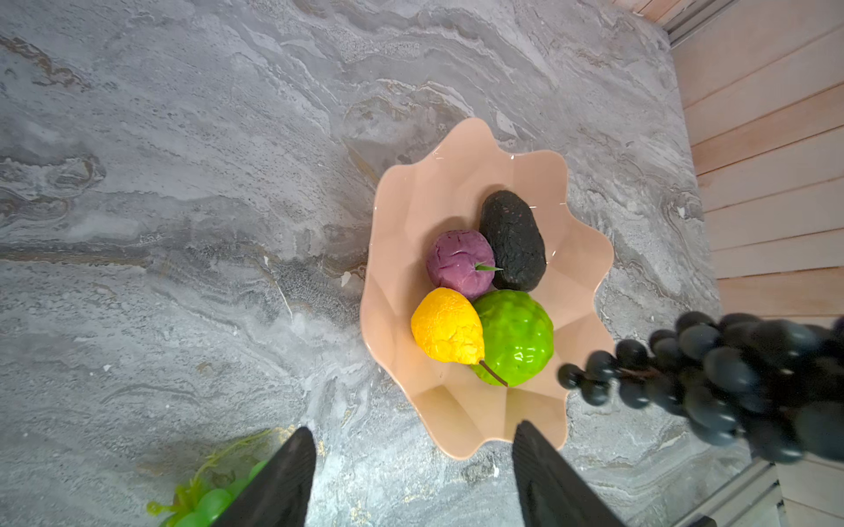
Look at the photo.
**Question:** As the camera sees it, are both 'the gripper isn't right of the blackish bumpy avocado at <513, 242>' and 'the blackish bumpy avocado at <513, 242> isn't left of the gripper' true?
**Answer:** yes

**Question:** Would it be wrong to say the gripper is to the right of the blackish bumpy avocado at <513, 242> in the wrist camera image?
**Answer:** yes

